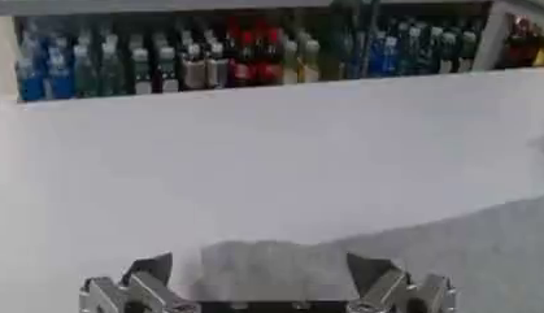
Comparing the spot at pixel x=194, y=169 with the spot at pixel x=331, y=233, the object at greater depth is the spot at pixel x=194, y=169.
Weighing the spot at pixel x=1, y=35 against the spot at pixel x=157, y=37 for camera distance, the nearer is the spot at pixel x=1, y=35.
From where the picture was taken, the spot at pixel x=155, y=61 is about 119 cm away.
